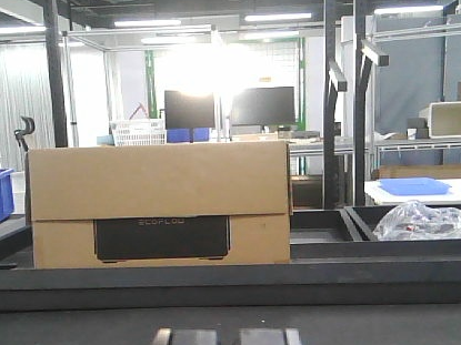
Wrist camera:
Determine the 3D coordinates of the package in the camera frame, defined as x right, y up, z backward, and express them in cm. Answer: -5.6, 1.5, -98.3
